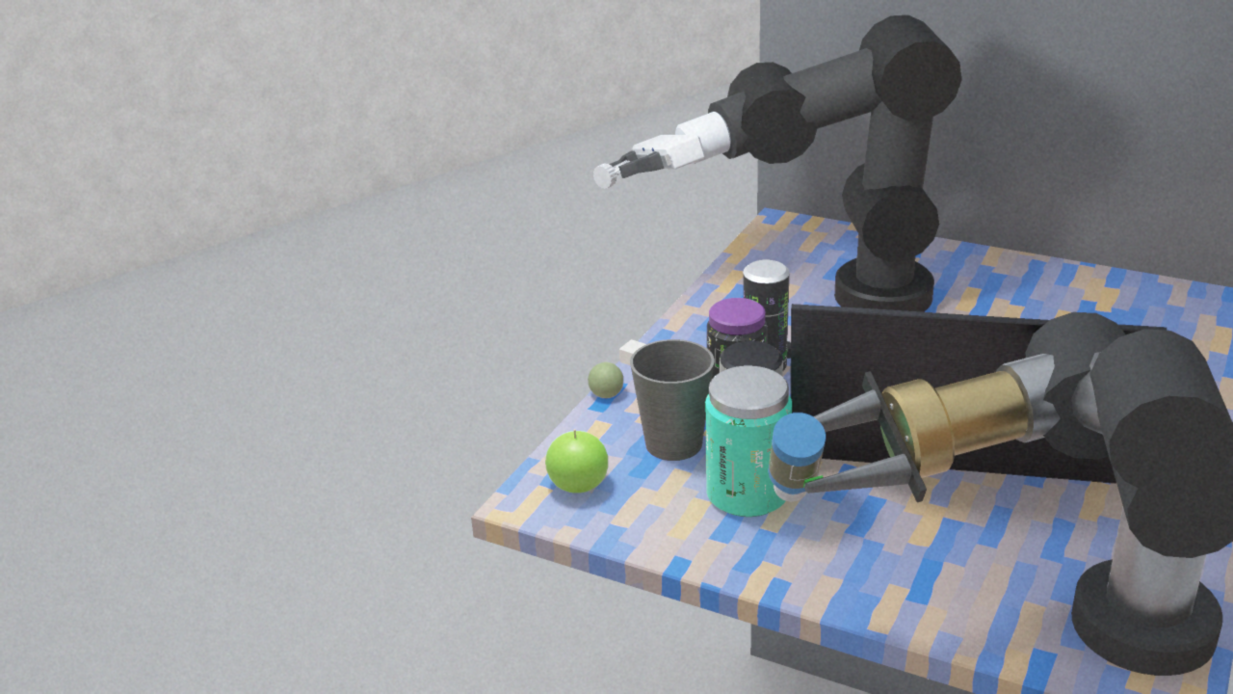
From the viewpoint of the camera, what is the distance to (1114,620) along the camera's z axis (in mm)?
1139

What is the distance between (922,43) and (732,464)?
54.7 cm

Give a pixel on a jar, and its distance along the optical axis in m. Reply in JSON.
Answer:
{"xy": [744, 439], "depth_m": 1.282}

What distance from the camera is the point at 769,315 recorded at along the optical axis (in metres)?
1.515

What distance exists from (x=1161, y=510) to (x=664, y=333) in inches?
28.81

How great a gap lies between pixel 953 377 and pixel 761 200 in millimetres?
725

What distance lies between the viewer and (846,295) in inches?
65.96

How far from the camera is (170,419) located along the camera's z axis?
321.1 centimetres

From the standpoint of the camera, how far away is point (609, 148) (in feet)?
15.011

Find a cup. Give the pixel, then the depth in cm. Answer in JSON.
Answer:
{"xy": [672, 402], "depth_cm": 137.5}

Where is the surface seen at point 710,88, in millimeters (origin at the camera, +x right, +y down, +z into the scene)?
(360, -992, 5038)

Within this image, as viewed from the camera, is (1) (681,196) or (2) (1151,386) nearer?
(2) (1151,386)

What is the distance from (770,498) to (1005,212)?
692mm

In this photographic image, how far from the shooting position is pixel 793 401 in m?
1.362

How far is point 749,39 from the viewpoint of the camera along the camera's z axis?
506.2cm

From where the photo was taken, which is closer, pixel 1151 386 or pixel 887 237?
pixel 1151 386

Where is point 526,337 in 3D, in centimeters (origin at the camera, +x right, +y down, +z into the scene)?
(-23.9, -2.4, 348.0)

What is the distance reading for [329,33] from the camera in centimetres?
400.0

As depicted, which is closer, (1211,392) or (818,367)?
(1211,392)
